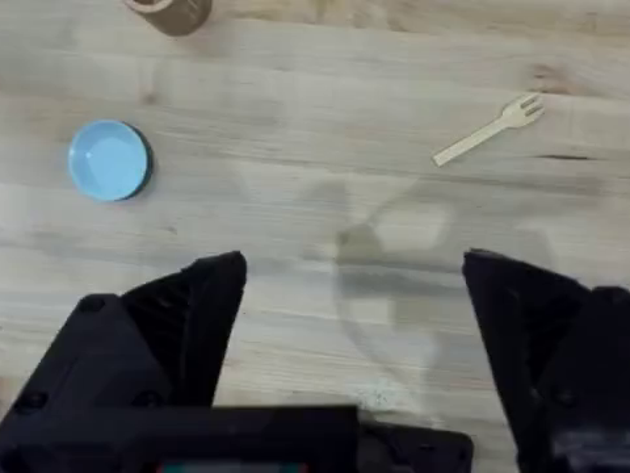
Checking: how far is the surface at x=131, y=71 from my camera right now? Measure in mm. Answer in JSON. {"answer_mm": 486}
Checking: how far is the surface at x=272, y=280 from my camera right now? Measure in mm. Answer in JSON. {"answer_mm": 483}
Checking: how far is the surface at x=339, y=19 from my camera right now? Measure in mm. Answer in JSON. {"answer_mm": 457}
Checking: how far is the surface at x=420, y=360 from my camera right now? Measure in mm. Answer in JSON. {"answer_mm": 470}
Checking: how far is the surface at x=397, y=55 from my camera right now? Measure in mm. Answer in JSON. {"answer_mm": 452}
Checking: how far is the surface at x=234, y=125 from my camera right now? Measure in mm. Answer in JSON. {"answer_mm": 477}
